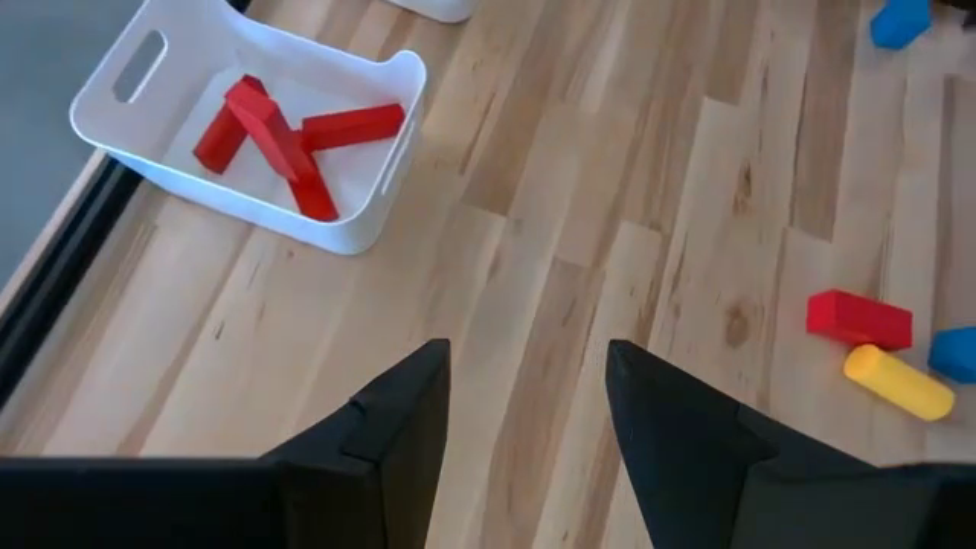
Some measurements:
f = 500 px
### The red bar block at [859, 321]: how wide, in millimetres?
34

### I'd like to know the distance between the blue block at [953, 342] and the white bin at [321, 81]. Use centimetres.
52.9

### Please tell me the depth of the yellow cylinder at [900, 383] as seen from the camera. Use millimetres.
353

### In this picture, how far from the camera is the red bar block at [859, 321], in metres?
0.361

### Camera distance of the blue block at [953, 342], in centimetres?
37.0

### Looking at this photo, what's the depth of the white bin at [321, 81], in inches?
15.5

